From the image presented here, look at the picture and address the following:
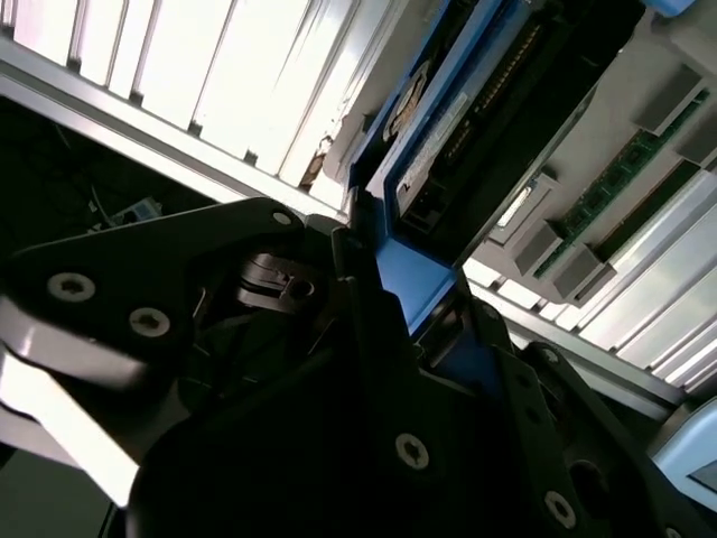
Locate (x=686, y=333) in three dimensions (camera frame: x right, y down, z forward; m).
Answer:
(0.259, 0.053, 0.345)

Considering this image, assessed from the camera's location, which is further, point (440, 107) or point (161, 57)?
point (161, 57)

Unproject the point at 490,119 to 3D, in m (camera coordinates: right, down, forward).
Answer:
(0.035, -0.039, 0.116)

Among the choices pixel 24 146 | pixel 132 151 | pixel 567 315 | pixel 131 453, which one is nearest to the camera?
pixel 131 453

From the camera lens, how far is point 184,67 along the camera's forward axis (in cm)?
26.8

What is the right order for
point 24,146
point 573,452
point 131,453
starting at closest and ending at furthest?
1. point 131,453
2. point 573,452
3. point 24,146

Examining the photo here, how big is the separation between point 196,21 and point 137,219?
1.107 meters

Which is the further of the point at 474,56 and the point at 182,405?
the point at 474,56

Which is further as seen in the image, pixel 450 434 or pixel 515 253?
pixel 515 253

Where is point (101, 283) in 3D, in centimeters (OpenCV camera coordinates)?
(-4.1, 0.3, 7.0)

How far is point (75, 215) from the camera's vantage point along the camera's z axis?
1236 millimetres

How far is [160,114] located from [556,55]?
25.2cm

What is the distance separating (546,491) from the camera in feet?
0.228

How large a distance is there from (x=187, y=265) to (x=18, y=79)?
28.9 cm

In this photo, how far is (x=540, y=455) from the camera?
0.076 m

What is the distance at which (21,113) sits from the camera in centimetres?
110.8

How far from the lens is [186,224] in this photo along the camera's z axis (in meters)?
0.092

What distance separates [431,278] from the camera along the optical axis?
12.4cm

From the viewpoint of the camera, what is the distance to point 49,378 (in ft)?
0.205

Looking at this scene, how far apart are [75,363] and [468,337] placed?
0.287ft

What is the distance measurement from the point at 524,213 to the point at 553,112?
0.185 meters

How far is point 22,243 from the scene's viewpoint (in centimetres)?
128.2

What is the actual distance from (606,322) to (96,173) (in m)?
1.254
